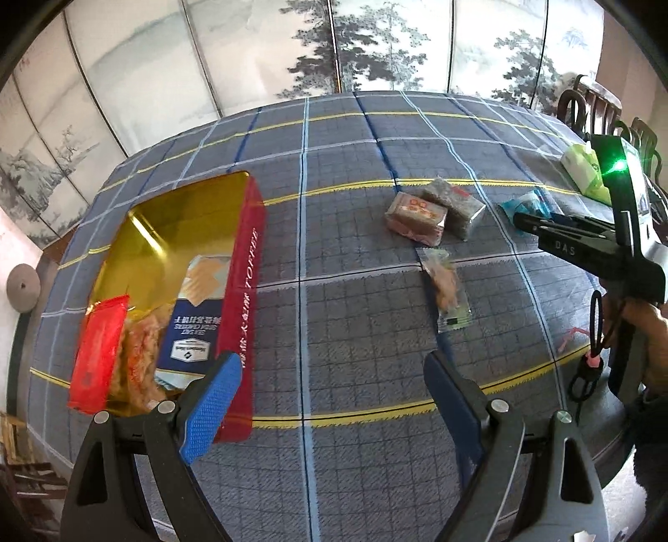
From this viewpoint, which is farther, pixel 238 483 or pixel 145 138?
pixel 145 138

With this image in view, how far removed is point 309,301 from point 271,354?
5.1 cm

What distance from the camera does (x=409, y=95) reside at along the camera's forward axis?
426 mm

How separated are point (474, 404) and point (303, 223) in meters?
0.22

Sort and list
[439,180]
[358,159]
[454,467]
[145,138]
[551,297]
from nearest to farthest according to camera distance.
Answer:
[454,467] < [551,297] < [439,180] < [358,159] < [145,138]

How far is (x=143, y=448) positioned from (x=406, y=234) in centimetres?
23.2

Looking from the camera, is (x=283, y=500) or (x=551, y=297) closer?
(x=283, y=500)

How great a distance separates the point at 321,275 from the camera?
0.21 m

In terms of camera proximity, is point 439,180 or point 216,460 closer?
point 216,460

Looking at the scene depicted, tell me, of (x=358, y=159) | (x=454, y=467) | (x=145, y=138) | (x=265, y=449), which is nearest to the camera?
(x=454, y=467)

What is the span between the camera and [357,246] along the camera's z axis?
225 millimetres

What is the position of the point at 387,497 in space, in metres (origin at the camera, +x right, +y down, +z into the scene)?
(0.035, 0.137, 0.120)

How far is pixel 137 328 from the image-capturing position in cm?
16.5

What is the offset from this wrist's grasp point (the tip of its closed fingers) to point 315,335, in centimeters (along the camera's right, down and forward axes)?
(-1.3, 0.4, 5.7)

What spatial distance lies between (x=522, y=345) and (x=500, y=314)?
3.2 cm

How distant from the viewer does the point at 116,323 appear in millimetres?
156

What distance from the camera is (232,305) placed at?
0.519 feet

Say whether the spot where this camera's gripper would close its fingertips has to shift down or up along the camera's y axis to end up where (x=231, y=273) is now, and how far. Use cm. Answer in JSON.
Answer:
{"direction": "up", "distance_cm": 4.1}

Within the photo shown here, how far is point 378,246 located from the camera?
22.3 cm

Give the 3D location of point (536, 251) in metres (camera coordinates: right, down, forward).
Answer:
(0.210, -0.033, 0.203)

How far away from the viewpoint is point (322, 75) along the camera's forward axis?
2.368 feet

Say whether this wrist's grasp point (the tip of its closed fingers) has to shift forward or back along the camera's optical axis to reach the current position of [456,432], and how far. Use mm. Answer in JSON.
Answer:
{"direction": "back", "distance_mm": 61}

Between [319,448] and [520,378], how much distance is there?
6.16 inches

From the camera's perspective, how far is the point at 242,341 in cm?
16.6

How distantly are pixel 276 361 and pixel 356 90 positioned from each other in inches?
39.97

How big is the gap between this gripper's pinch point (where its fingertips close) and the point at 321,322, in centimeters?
6.2

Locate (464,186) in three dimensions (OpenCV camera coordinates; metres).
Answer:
(0.153, -0.113, 0.256)
